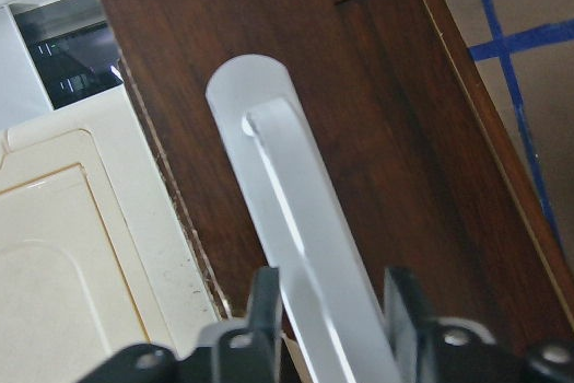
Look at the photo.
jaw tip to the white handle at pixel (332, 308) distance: 8 mm
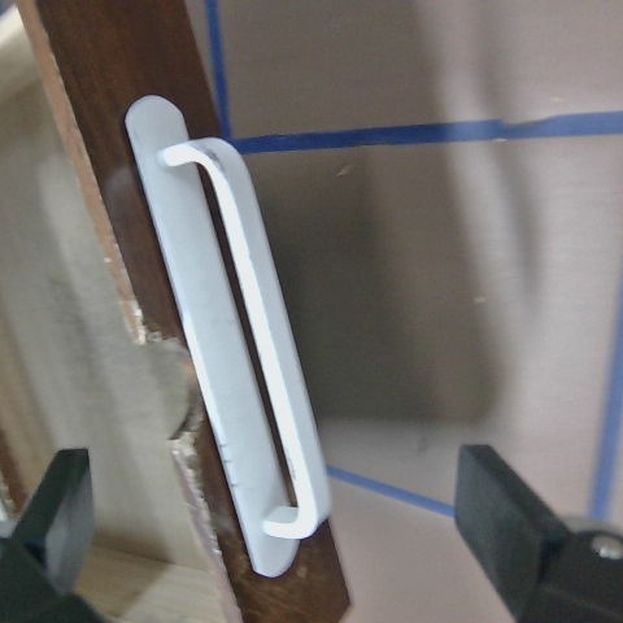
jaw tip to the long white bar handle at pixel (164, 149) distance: 118 mm
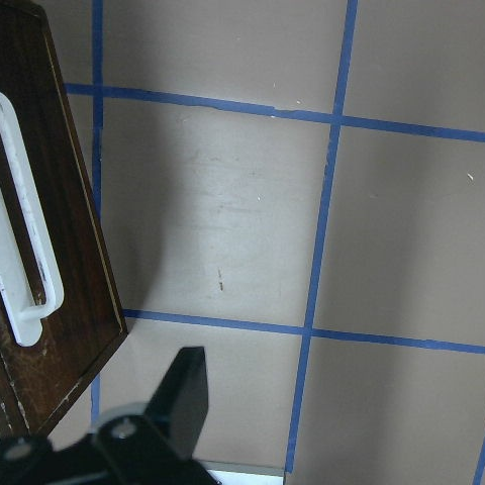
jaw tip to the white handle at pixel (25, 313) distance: 279 mm
